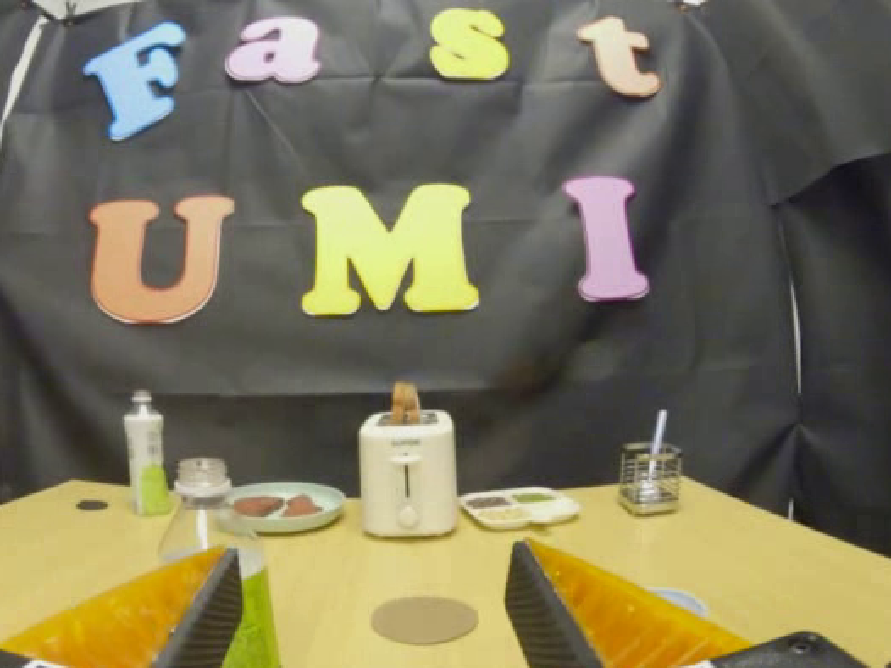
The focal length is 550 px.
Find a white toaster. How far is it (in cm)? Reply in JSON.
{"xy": [409, 473], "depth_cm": 64.2}
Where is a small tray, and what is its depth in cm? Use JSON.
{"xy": [520, 507], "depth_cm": 69.7}
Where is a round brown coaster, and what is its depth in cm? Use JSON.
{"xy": [424, 619], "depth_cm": 41.4}
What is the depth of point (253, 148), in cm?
105.2
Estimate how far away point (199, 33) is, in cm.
107.0
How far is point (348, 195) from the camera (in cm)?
105.6
